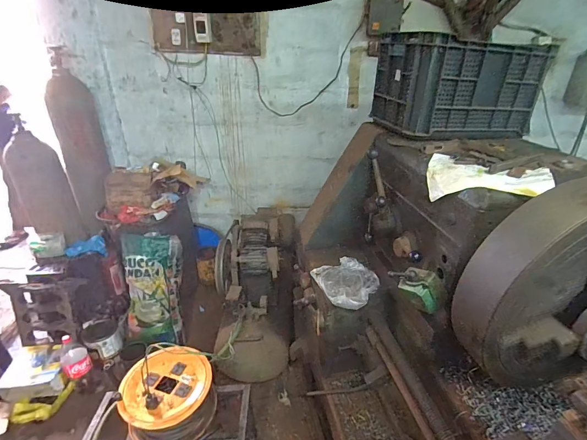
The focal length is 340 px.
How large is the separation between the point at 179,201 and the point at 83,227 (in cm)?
52.9

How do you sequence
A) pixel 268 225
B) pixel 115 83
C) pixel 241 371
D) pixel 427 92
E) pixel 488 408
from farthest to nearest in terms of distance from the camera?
pixel 115 83 > pixel 268 225 > pixel 241 371 > pixel 427 92 > pixel 488 408

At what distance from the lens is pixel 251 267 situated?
144.8cm

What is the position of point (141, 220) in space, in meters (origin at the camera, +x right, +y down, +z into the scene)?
(-0.770, 0.002, 1.815)

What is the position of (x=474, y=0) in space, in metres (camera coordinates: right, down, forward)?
(0.869, -1.051, 1.557)

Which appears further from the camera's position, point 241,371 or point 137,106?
point 137,106

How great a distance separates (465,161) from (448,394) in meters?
0.639

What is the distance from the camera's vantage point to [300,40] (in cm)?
182.5

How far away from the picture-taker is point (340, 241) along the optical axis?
127.7 cm

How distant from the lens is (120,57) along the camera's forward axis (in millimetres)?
1955

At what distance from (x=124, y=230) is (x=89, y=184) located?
16.24 inches

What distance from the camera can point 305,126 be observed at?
201.6 cm

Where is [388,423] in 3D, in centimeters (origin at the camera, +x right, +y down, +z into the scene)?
(31.8, 67.3, 110.0)

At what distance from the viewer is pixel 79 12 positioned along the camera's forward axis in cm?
184.0

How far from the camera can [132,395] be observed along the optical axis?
1.123 metres

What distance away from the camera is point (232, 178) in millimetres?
2147

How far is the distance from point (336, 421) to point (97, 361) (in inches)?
48.16

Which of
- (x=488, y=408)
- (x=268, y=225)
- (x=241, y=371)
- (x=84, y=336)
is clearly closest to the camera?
(x=488, y=408)

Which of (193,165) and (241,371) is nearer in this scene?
(241,371)

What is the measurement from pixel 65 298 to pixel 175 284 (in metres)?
0.484

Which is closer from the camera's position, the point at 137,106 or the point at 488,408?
the point at 488,408

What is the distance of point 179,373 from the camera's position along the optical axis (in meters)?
1.187

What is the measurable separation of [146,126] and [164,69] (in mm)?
356
